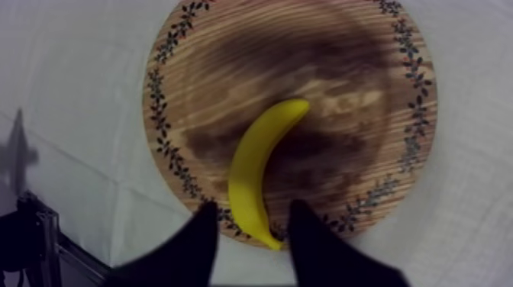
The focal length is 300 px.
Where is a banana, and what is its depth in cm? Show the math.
Location: (280, 117)
Endpoints: (250, 234), (276, 104)
Size in pixels = sqrt((276 - 250)^2 + (234 - 104)^2) = 133 px
Real size: about 12.5 cm
Depth = focal length * real size / size in pixels = 300 * 12.5 / 133 = 28.2 cm
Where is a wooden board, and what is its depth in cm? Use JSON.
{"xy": [246, 54], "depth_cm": 28.9}
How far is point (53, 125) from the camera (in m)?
0.36
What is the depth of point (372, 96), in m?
0.27
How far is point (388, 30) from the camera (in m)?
0.25
